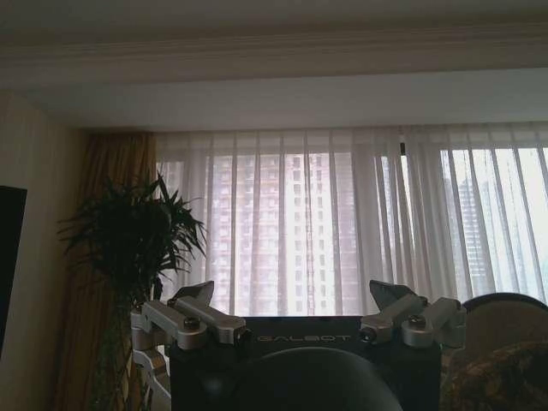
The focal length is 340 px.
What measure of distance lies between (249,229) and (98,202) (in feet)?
3.444

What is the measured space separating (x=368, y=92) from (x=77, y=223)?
6.807 feet

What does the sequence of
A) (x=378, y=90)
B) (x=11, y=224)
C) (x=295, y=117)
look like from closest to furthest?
(x=11, y=224) < (x=378, y=90) < (x=295, y=117)

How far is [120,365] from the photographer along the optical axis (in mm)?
1830

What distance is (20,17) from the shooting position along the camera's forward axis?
1.667 meters

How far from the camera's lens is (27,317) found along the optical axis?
1.983 metres

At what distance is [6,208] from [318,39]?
5.911ft

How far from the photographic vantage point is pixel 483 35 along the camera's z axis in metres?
1.750

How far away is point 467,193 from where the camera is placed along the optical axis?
8.165 feet

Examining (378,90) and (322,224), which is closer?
(378,90)

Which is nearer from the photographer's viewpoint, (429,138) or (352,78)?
(352,78)

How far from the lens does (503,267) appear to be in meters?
2.350

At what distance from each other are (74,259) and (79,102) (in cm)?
101.9

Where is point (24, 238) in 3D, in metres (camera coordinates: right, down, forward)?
(-1.478, 0.176, 1.962)

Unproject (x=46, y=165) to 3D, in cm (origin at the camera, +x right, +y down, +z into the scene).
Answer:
(-146.5, -27.3, 213.6)

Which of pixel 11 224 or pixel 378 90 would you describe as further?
pixel 378 90

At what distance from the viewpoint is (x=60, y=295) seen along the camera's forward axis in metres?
2.254

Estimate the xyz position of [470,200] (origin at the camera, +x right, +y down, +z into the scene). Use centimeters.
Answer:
(143.3, -5.7, 247.5)

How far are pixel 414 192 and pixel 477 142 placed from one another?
0.641 meters

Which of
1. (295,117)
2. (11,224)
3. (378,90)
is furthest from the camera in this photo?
(295,117)

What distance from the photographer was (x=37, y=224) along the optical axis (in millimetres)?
2057

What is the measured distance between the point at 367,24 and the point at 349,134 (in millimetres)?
947

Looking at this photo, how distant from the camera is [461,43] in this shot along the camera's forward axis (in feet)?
5.780
